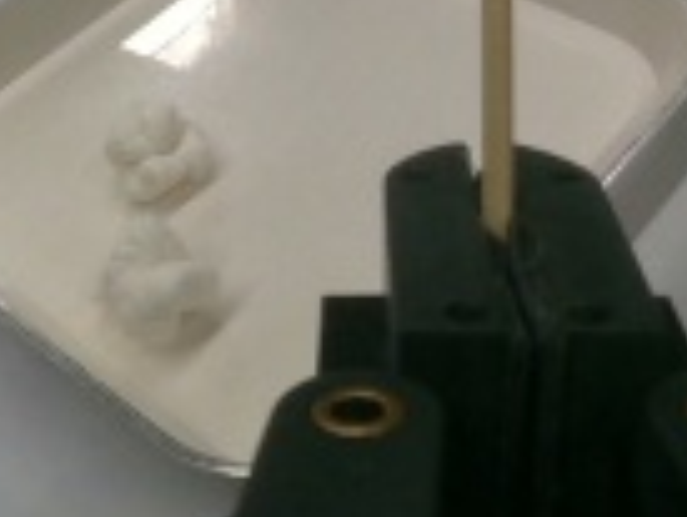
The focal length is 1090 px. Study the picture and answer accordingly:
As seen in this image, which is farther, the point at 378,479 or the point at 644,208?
the point at 644,208

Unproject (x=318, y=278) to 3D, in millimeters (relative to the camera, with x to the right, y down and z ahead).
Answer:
(-5, 4, 220)

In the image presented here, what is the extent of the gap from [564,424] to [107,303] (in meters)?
0.157

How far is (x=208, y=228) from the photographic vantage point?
0.232 metres

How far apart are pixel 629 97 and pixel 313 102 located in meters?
0.072

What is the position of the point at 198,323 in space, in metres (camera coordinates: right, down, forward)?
(-0.028, 0.012, 0.217)

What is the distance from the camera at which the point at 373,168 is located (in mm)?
237

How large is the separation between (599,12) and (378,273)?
8.7 centimetres

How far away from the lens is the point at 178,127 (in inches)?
9.20

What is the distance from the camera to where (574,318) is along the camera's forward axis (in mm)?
80

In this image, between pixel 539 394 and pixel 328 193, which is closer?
pixel 539 394

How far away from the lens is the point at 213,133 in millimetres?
250

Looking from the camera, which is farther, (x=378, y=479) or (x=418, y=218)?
(x=418, y=218)

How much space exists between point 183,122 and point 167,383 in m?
0.059

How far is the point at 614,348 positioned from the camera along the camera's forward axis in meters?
0.078

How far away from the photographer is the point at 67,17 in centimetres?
27.3

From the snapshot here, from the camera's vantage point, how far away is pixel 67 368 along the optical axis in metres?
0.198

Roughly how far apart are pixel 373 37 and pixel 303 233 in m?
0.062

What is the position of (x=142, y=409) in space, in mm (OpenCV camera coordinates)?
(-34, 25, 190)

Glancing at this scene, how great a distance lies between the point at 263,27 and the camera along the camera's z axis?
0.269 metres

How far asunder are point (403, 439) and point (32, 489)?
147 millimetres

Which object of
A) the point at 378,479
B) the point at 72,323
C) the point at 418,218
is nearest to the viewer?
the point at 378,479

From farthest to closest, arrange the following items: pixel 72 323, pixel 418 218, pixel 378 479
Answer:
1. pixel 72 323
2. pixel 418 218
3. pixel 378 479
